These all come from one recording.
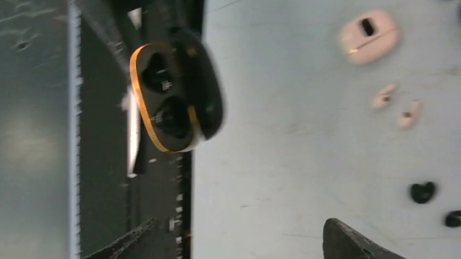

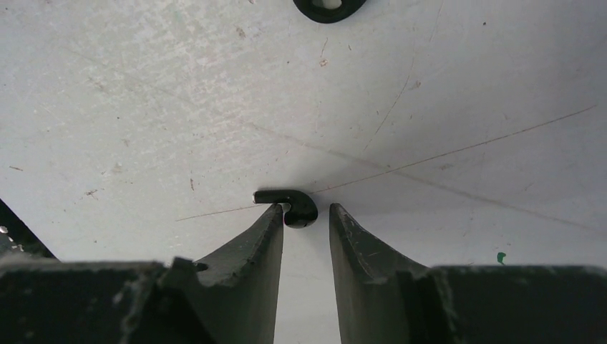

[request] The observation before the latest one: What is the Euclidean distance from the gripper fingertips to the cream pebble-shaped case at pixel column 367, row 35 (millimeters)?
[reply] 282
